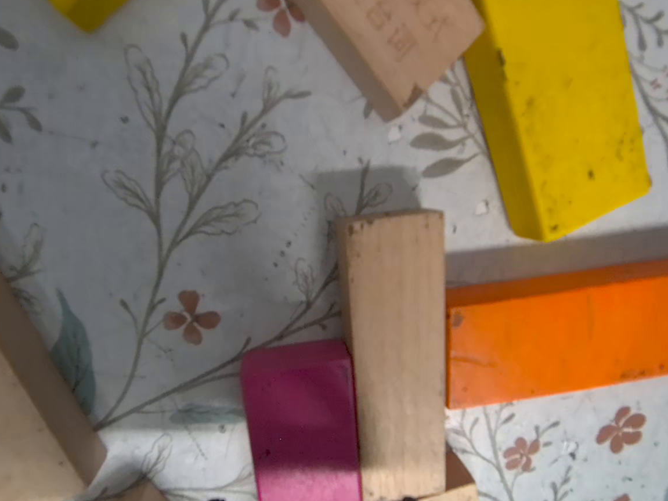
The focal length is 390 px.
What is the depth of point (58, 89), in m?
0.089
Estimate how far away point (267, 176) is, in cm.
9.9
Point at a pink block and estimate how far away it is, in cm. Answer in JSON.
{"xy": [298, 379], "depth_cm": 9.5}
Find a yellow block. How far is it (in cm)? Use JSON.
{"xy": [546, 60], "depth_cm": 8.6}
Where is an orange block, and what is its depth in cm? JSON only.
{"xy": [546, 335], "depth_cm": 10.3}
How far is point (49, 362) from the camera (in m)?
0.103
